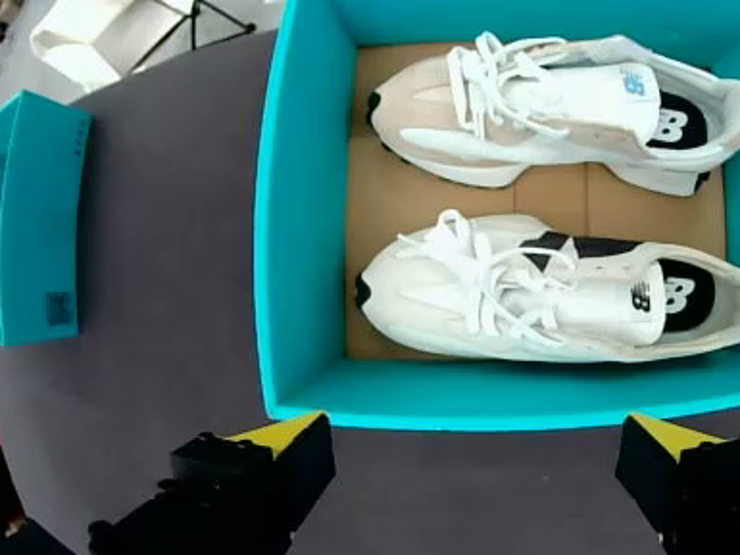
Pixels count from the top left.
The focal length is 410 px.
From where the picture was taken, the point at [147, 436] is about 43 centimetres away.
Measured from the camera, the closer of the point at [646, 214] and the point at [214, 214] is the point at [646, 214].
A straight line from the point at [646, 214] to the point at [214, 214] would be 41 centimetres long.
The straight-line distance between the point at [396, 25] and the point at [147, 436] is 53 centimetres.
Straight-line distance, the point at [325, 108] to the point at [362, 448]: 29 centimetres.
The point at [210, 283] is at a depth of 39 centimetres.
Relative to the camera, the point at [362, 448] sits at a depth of 36 centimetres.
The point at [325, 108] has a depth from the camera of 29 centimetres.
